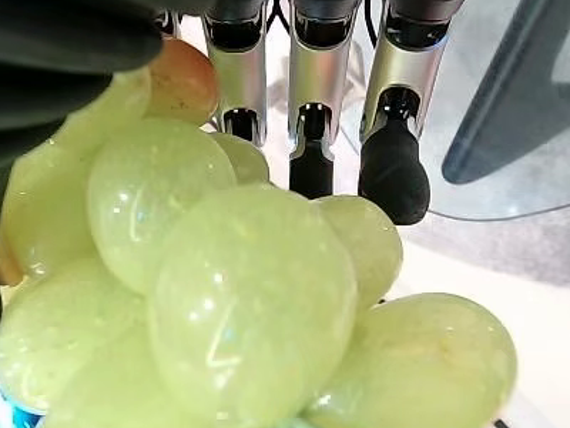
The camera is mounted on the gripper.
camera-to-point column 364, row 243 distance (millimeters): 84
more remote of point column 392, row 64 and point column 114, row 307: point column 392, row 64
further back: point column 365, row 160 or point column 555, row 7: point column 555, row 7
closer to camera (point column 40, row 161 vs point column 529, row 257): point column 40, row 161
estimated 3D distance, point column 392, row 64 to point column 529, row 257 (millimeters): 1110
